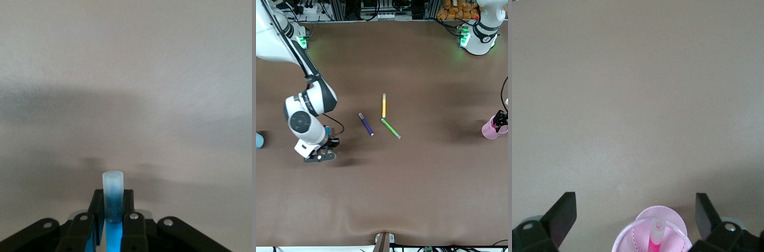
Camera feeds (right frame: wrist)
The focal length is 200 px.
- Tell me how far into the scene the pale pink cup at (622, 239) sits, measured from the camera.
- Approximately 231 mm.
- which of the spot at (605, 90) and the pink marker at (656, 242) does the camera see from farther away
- The spot at (605, 90).
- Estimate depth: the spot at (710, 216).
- Approximately 114 mm.
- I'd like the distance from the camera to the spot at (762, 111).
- Approximately 312 mm.
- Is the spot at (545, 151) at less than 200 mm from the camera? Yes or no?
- No.
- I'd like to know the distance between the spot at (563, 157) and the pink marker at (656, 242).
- Approximately 210 mm.
